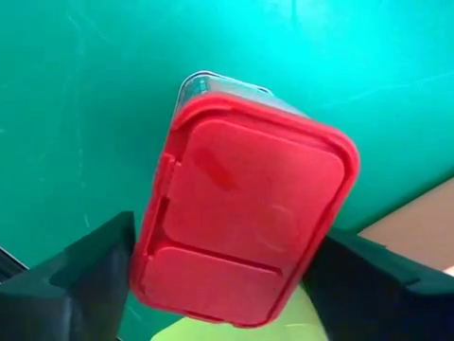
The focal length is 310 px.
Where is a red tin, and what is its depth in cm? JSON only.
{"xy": [248, 223], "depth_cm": 7.7}
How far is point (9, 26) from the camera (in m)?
0.135
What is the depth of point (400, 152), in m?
0.153
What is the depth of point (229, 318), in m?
0.091
